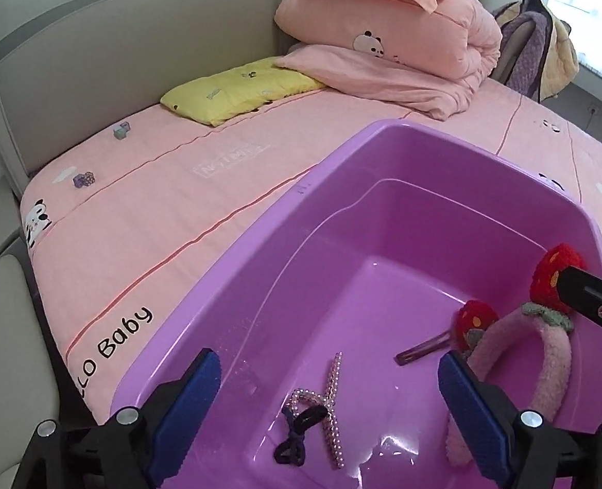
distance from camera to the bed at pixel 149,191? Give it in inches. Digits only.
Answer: 20
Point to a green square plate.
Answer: no green square plate in this image
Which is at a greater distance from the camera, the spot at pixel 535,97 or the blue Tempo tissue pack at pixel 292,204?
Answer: not in frame
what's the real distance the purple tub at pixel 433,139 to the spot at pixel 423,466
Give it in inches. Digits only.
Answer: 13
